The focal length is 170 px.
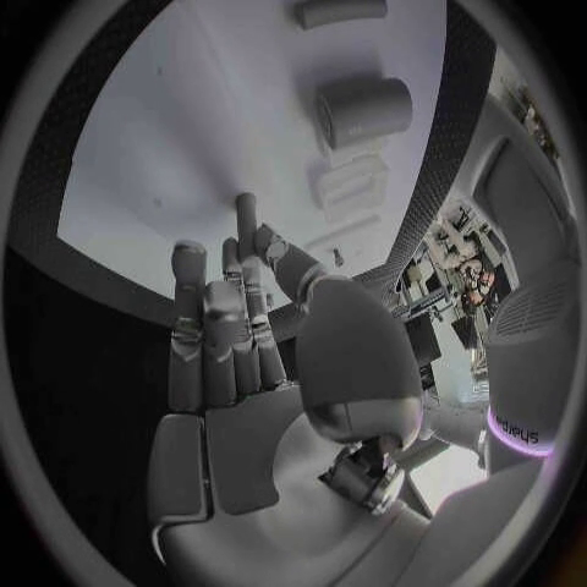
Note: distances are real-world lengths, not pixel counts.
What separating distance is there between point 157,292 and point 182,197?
171 millimetres

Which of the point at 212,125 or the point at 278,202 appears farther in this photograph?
the point at 278,202

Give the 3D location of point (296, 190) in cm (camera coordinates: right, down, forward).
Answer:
(0.6, -7.7, 14.1)

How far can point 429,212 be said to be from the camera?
0.708 feet

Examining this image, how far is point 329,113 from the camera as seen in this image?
0.070 meters

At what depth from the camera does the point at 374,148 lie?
4.15 inches

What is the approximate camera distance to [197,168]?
0.309 ft

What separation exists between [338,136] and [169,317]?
366 mm

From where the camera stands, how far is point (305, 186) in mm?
139

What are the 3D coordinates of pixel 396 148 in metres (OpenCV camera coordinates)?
(0.104, -0.112, 0.116)

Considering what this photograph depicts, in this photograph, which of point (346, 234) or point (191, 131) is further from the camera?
point (346, 234)

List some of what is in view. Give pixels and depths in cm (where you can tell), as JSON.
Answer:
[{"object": "larger grey cylinder", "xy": [363, 111]}, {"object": "small dark cylinder", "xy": [247, 214], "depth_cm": 11.2}]

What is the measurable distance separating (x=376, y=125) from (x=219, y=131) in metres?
0.099

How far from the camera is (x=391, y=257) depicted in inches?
12.79

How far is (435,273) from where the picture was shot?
105.5 centimetres

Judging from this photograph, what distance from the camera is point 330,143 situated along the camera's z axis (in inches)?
3.45

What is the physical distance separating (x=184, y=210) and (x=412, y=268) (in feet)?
5.060

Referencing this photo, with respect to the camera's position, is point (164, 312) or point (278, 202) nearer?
point (278, 202)
